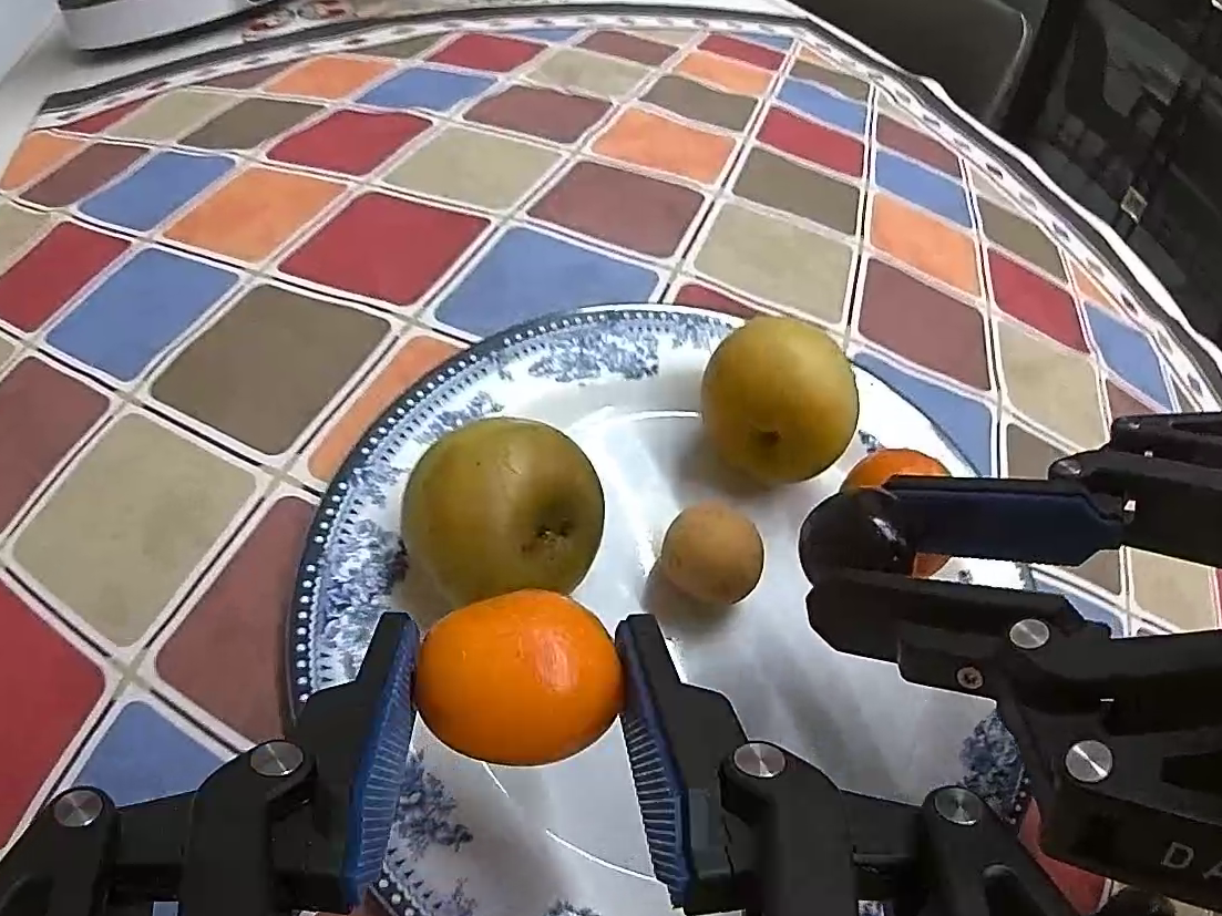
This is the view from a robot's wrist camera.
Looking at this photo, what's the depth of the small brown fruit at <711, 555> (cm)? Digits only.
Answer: 16.6
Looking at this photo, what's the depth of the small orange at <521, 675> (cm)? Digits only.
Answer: 9.9
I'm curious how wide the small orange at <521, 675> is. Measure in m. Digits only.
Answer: 0.033
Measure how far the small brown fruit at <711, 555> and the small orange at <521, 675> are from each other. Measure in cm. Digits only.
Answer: 8.4
